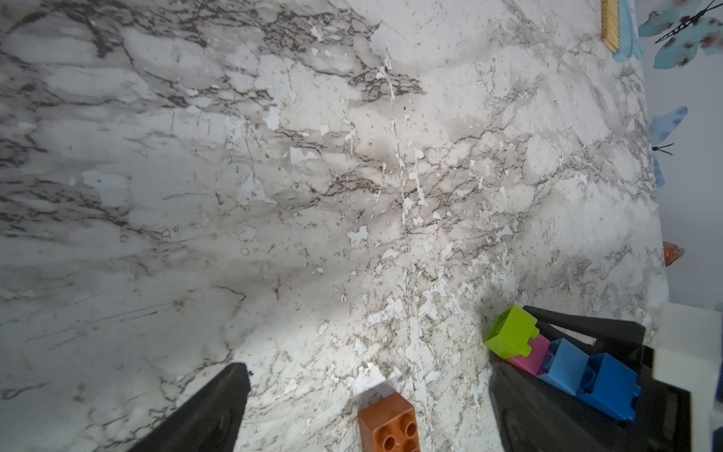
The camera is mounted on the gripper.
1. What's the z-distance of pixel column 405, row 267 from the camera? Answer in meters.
Maybe 0.186 meters.
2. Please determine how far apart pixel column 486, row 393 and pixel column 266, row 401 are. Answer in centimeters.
Roughly 18.5 centimeters.
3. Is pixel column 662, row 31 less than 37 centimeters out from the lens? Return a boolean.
False
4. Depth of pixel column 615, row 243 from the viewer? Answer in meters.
Somewhere near 0.368 meters.
